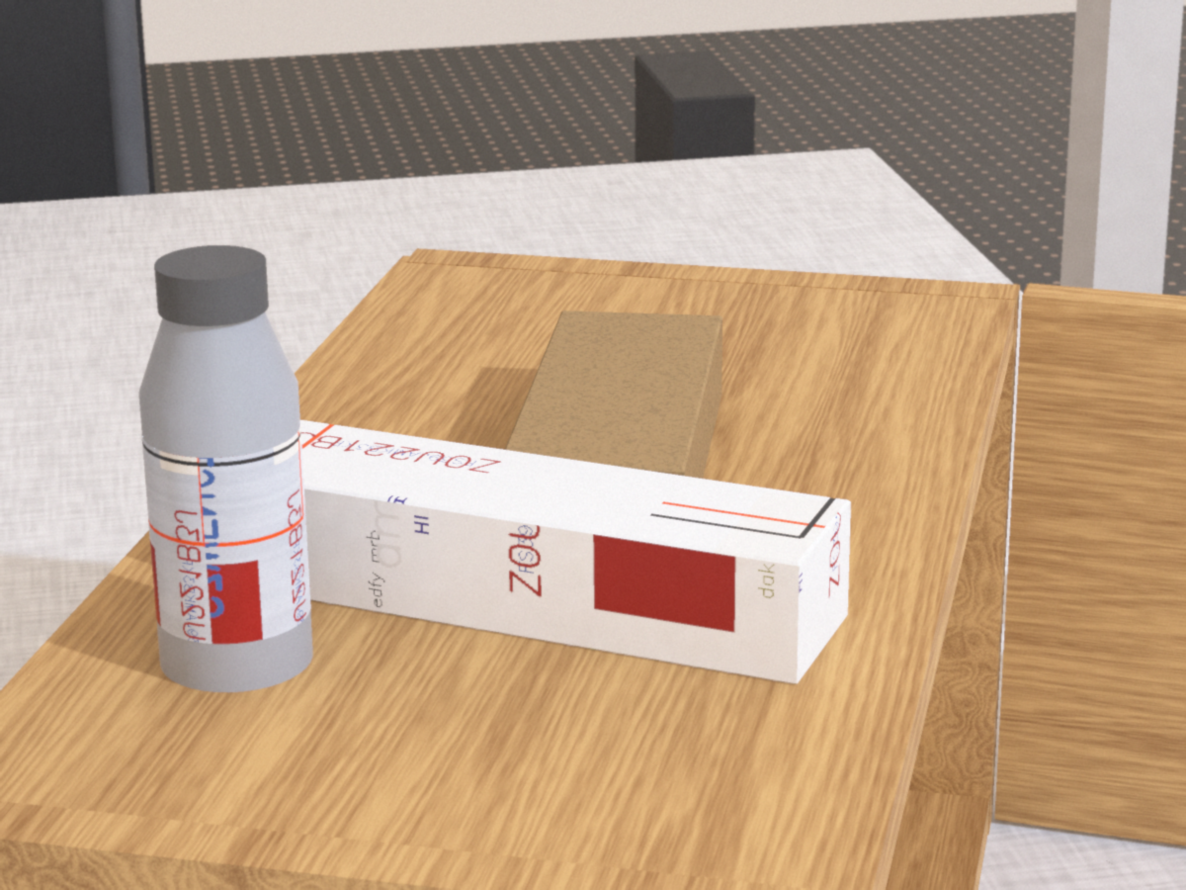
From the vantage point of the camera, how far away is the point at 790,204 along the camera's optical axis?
78.26 inches

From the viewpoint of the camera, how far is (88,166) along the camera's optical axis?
2253mm

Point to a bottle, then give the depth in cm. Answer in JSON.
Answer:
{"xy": [224, 478], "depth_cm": 72.6}

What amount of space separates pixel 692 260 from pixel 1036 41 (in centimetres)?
359.2

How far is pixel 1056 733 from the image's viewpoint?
44.30 inches

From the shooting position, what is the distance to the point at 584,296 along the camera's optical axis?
1.06 m

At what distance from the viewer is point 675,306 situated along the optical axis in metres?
1.05

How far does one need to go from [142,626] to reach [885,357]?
1.071 feet

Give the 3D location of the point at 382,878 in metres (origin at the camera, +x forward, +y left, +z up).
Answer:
(0.657, 0.051, -0.106)

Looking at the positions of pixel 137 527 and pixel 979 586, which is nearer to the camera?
pixel 979 586

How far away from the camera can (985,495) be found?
1085mm

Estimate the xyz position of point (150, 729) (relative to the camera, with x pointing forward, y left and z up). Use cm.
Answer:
(73.1, 12.0, -7.7)

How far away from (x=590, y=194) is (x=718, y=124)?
1.94 meters

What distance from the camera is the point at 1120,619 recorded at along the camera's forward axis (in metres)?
1.10

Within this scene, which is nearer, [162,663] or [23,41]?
[162,663]

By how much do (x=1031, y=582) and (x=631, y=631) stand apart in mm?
379

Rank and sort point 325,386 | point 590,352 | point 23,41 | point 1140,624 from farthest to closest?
point 23,41 → point 1140,624 → point 325,386 → point 590,352

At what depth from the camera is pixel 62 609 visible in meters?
1.36
